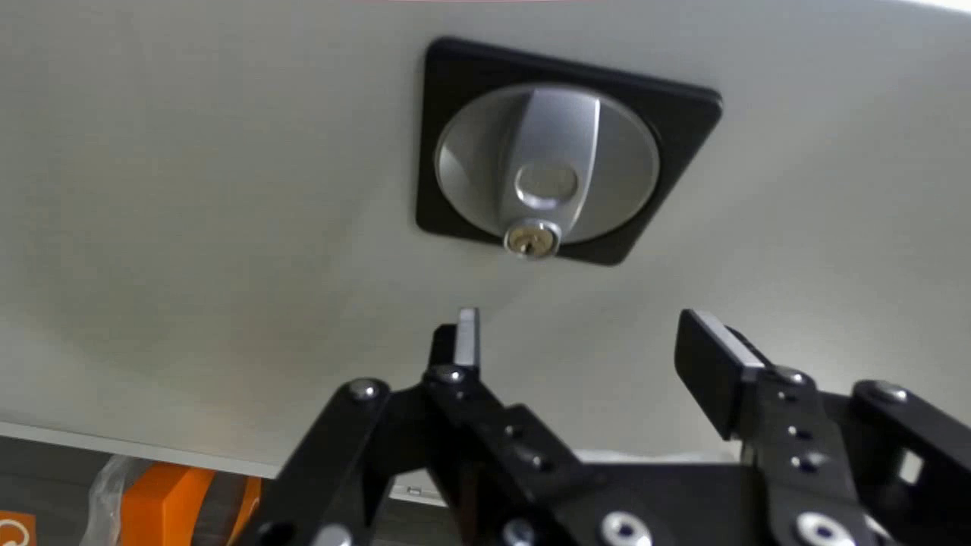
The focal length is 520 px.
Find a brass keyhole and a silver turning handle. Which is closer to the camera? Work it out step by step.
Brass keyhole: pixel (530, 240), depth ~ 20.3 cm
Silver turning handle: pixel (558, 145), depth ~ 17.7 cm
Comparison: 17.7 < 20.3
Answer: silver turning handle
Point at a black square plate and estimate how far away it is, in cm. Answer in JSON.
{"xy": [456, 68], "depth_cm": 17.0}
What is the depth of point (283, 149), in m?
0.207
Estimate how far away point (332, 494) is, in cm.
8.5
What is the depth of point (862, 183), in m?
0.193
